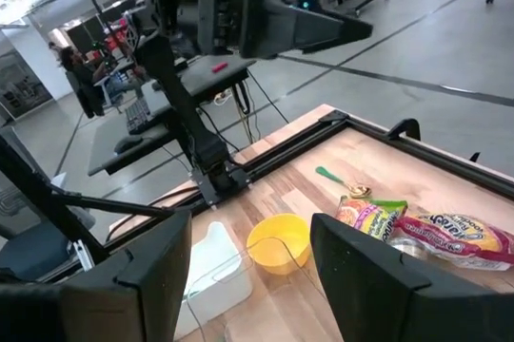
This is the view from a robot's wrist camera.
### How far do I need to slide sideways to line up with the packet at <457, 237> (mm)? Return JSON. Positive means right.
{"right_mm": 299}

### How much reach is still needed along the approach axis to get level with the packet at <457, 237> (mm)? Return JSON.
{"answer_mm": 254}

